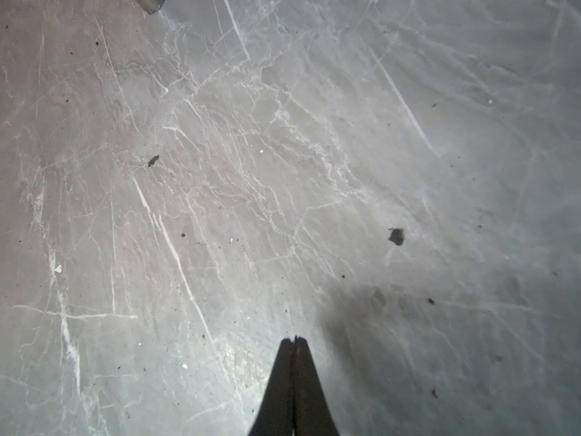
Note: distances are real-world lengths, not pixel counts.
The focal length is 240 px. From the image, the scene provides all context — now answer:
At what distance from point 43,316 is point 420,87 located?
0.292 m

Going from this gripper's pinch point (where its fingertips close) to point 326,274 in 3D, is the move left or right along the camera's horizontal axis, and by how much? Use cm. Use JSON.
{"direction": "right", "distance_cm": 1.8}

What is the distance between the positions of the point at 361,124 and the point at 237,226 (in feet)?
0.285

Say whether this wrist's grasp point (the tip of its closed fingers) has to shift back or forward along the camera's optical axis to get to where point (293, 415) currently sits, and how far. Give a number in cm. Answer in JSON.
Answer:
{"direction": "back", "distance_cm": 3.1}

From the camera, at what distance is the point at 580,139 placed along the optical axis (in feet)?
0.314

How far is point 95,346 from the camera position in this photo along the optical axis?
0.165m

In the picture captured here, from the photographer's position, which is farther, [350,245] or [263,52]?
[263,52]

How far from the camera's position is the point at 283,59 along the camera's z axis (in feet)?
0.498

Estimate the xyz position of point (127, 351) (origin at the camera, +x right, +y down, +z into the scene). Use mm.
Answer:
(-101, 78, 155)

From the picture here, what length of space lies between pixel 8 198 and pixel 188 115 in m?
0.213

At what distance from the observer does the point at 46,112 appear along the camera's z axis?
0.780 ft

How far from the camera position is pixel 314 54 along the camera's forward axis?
145 millimetres

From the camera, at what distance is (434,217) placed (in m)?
0.109

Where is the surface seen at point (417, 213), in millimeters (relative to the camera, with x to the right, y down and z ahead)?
(59, -2, 112)

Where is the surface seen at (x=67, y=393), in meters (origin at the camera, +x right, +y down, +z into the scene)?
(-0.148, 0.109, 0.166)

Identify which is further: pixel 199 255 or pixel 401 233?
pixel 199 255

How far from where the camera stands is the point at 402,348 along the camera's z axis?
0.105 metres

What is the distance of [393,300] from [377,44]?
0.413 ft

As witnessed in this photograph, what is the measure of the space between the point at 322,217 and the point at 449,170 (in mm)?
61

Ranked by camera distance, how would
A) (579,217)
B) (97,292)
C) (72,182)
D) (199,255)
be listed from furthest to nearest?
1. (72,182)
2. (97,292)
3. (199,255)
4. (579,217)

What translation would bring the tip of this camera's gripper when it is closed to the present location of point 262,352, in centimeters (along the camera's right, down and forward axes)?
(-1.4, 1.6, 3.0)

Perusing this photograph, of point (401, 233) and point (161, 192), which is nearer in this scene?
point (401, 233)

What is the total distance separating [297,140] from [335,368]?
0.363 ft

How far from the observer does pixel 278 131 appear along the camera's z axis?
144mm

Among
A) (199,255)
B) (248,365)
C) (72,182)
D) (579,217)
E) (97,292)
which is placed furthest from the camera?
(72,182)

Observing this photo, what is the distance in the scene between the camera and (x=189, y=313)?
5.69 inches

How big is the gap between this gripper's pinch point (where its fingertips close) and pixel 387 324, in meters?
0.045
